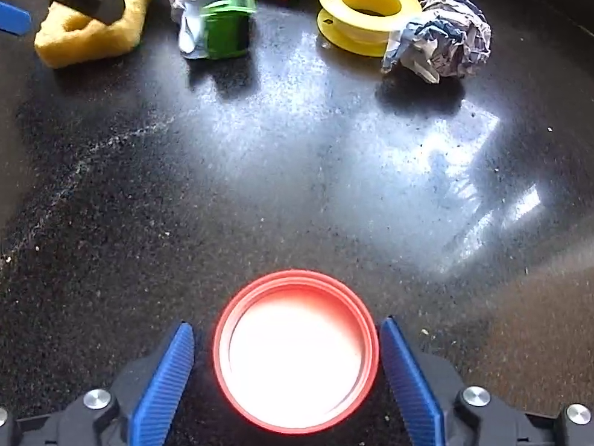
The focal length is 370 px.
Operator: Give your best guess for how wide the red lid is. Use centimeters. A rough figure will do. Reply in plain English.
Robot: Close to 5 cm.
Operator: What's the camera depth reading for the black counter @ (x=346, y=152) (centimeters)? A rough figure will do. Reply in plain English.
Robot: About 15 cm.
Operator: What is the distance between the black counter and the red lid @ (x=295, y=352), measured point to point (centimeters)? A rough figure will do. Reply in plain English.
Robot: They're about 8 cm apart.
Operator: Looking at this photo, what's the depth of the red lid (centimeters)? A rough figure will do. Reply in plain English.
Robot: I'd say 11 cm.
